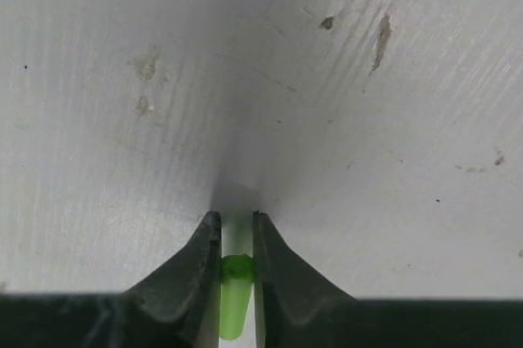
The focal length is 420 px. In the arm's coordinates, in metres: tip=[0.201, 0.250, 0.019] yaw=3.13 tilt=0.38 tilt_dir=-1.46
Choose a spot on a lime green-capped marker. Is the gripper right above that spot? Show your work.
Lime green-capped marker: pixel (237, 266)
Spot straight below the gripper: (239, 218)
Gap right in the picture ≈ 0.000 m
Gap up in the picture ≈ -0.007 m
Picture right, in the arm's axes = (cos(yaw), sin(yaw)) = (cos(3.13), sin(3.13)) = (-1.000, 0.012)
Picture up, in the arm's axes = (-sin(yaw), cos(yaw)) = (-0.012, -1.000)
Move = gap right * picture right + gap up * picture up = 0.000 * (-1.000, 0.012) + (-0.007) * (-0.012, -1.000) = (0.000, 0.007) m
Goal = tip + move = (0.201, 0.250) + (0.000, 0.007) = (0.201, 0.257) m
Length of the move = sqrt(0.000^2 + 0.007^2) = 0.007 m
Lined up (within 0.02 m)? 0.007 < 0.02, so yes
